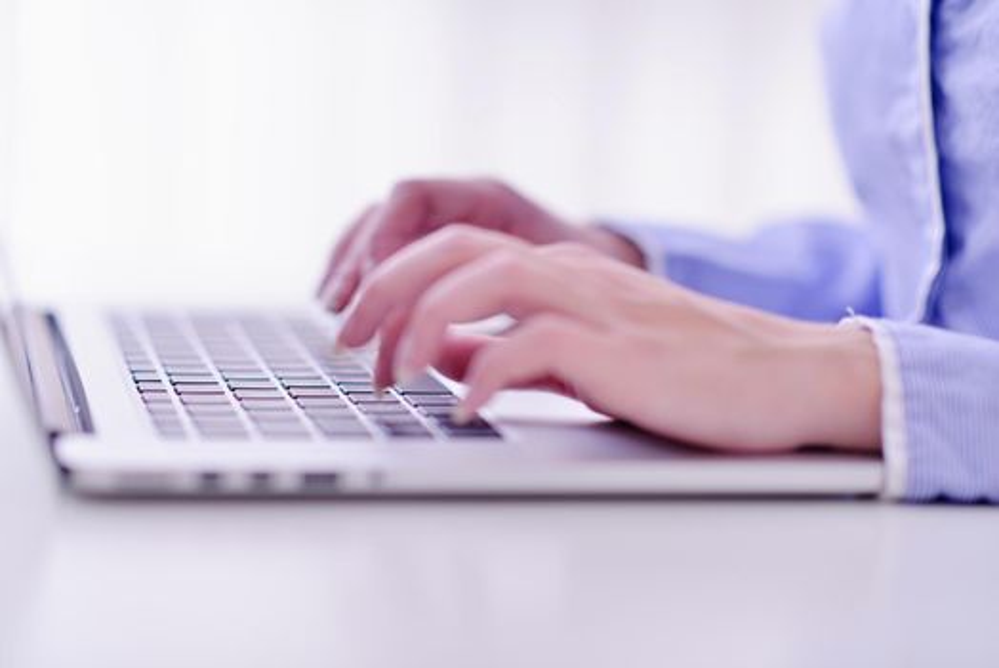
- Looking at this photo, what's the depth of the laptop keyboard seen at <271, 382>, in millimeters?
- 764 millimeters.
- Please report the distance between the lens and the shirt cuff seen at <889, 409>. [millimeters]
- 686 millimeters.
- Can you measure the laptop keyboard seen at <271, 382> to the spot at pixel <868, 115>, in millimeters?
- 317 millimeters.
- Depth of the spot at pixel <868, 115> from the viewer, in millimeters?
- 977 millimeters.
- Say the depth of the spot at pixel <115, 565>. [millimeters]
- 574 millimeters.
- If I'm looking through this camera, how far away is the spot at pixel <931, 506>, in millimeters?
- 675 millimeters.
- Could you estimate how far the spot at pixel <727, 556> is from the camera, in millimeters?
- 610 millimeters.
